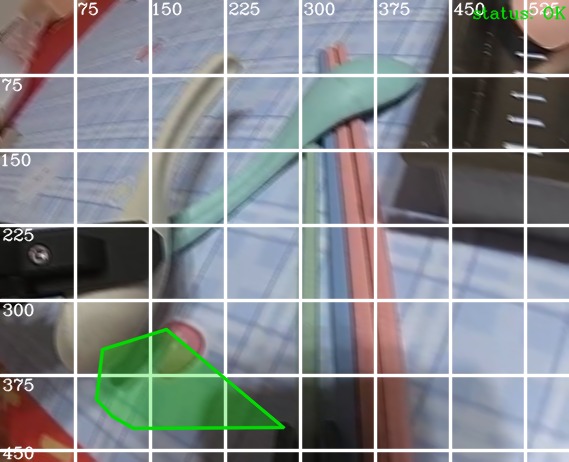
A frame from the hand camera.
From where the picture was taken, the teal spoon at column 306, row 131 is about 185 millimeters away.
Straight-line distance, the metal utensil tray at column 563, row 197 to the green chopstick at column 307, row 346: 92 millimeters.
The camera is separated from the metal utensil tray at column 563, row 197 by 100 millimeters.
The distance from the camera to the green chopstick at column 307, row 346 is 141 millimeters.
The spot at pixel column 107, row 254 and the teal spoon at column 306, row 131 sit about 99 millimeters from each other.
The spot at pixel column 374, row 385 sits 120 millimeters from the camera.
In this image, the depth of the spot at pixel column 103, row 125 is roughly 309 millimeters.
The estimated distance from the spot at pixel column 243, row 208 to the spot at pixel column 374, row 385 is 99 millimeters.
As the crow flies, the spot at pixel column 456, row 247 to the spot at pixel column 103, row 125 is 272 millimeters.
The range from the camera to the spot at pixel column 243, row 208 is 191 millimeters.
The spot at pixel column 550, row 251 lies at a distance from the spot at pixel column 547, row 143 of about 48 millimeters.
